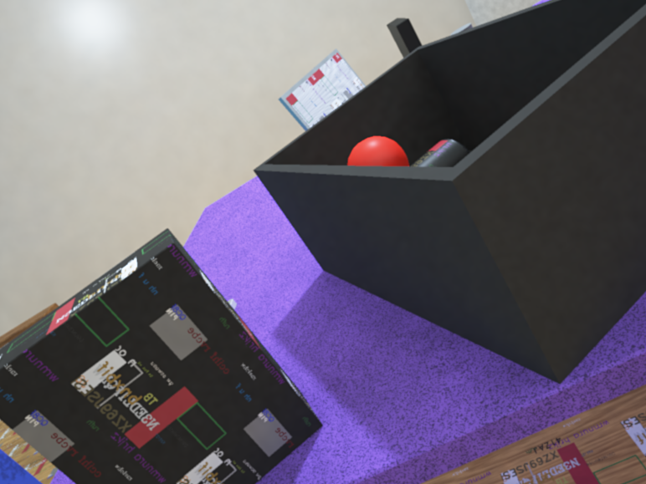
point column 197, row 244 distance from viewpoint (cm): 122.2
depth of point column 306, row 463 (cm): 41.5
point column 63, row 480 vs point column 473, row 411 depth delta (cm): 26.0
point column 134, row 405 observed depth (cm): 37.9
